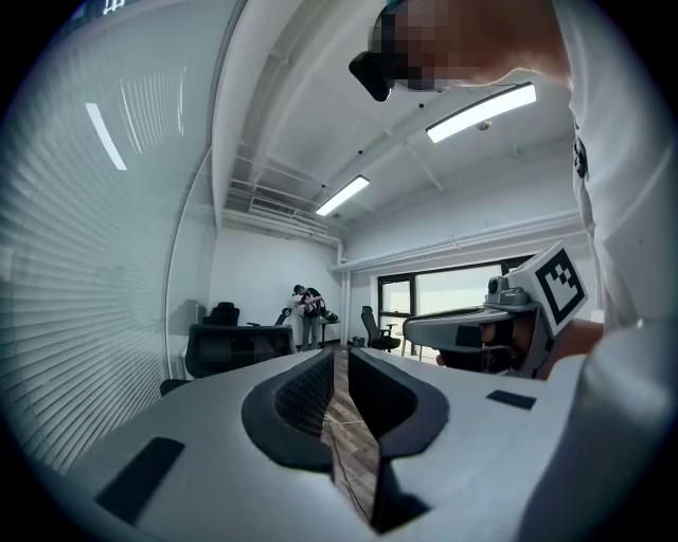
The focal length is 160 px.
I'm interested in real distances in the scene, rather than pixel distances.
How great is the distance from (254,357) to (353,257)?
3.66m

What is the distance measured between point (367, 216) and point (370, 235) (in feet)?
1.49

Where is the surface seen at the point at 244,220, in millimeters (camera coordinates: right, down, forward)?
(-1820, -939, 2738)

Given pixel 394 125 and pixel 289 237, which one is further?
pixel 289 237

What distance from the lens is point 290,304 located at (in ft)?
11.12

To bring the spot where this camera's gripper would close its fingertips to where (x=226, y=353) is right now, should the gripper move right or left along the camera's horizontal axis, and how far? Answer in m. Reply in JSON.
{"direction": "left", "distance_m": 0.312}

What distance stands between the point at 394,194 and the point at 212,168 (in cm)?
291.3

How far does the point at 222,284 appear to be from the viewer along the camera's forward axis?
2558 millimetres

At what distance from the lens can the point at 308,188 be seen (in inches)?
115.06

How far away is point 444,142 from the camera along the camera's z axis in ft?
5.50

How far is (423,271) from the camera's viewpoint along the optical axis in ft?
9.73

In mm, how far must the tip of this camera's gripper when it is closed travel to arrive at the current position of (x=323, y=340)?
3510

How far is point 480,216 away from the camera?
6.421 feet

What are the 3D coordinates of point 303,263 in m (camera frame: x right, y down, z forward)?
(-0.846, -0.154, 3.739)

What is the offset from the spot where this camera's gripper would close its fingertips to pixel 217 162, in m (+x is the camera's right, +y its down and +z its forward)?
(-1.218, -1.125, 1.078)

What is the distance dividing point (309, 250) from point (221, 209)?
2141 millimetres

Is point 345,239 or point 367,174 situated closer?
point 367,174

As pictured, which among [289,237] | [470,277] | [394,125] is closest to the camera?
[394,125]

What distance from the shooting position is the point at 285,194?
286.6 centimetres

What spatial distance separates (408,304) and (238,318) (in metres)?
3.37

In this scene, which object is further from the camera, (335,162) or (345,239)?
(345,239)

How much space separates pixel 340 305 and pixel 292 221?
7.819 feet

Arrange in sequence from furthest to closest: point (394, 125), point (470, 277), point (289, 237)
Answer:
point (289, 237) > point (470, 277) > point (394, 125)

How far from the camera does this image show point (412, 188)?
267.8 cm

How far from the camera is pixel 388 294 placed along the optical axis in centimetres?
351.4

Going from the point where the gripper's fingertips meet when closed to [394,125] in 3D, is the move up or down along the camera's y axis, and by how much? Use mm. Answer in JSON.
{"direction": "up", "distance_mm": 1945}

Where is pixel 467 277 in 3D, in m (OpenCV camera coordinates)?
(2.237, 0.146, 2.345)
